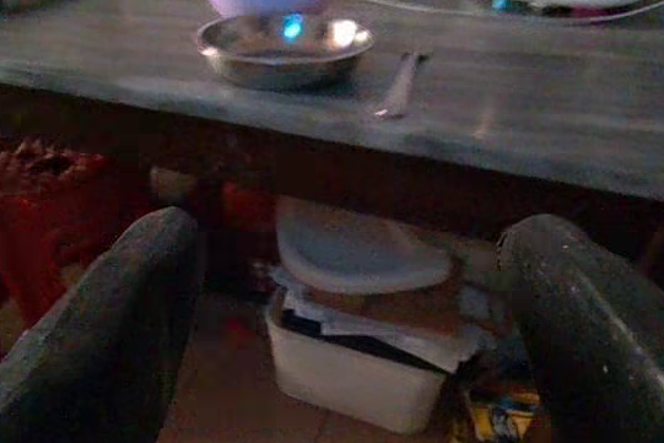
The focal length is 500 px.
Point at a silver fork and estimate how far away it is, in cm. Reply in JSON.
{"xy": [395, 101], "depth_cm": 35.7}
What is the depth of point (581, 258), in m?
0.078
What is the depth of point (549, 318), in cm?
8.1
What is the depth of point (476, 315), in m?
0.803
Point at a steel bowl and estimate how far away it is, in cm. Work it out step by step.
Pixel: (254, 61)
Opposite edges: (204, 55), (369, 48)
Size in pixels = sqrt((369 - 204)**2 + (55 - 48)**2) = 165 px
True size ~ 12.2 cm
Depth = focal length * true size / size in pixels = 500 * 12.2 / 165 = 37.0 cm
